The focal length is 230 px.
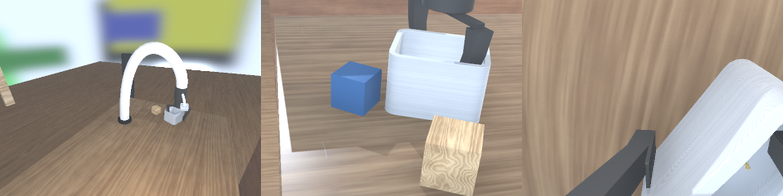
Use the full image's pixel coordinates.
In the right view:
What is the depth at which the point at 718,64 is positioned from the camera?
0.133 metres

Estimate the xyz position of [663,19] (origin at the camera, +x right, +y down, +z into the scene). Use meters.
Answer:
(0.006, -0.045, 0.127)

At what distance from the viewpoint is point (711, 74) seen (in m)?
0.136

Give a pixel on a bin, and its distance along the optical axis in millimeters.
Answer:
(749, 195), 161 millimeters

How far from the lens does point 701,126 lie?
0.368 ft

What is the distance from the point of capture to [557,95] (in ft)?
0.491

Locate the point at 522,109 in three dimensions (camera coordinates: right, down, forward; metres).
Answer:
(-0.097, 0.009, 0.156)

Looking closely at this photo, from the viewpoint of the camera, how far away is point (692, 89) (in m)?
0.140

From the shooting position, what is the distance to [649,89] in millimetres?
142

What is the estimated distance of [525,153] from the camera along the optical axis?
17.0 cm

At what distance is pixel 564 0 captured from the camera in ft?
0.420
